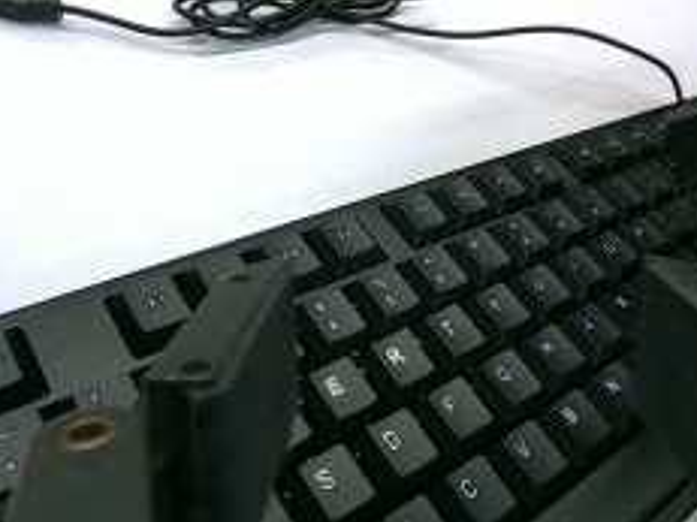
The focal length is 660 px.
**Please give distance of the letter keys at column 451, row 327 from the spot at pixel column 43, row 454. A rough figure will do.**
Approximately 0.13 meters.

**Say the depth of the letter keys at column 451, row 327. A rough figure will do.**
Approximately 0.18 meters.

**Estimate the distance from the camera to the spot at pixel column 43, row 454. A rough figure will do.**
Approximately 0.07 meters.

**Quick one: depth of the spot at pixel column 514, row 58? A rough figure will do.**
Approximately 0.34 meters.

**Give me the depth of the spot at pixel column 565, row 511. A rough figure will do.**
Approximately 0.15 meters.

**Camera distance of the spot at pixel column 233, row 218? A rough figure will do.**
Approximately 0.22 meters.

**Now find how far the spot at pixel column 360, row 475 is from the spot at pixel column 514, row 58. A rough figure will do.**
Approximately 0.26 meters.

